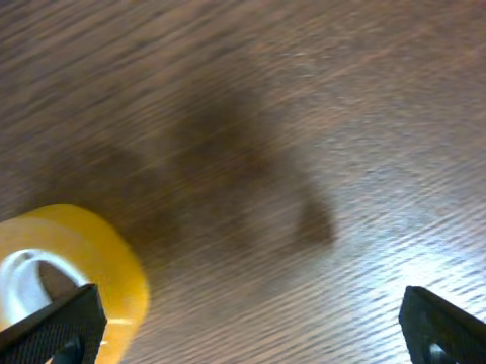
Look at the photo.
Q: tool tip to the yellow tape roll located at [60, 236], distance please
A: Approximately 2.4 inches
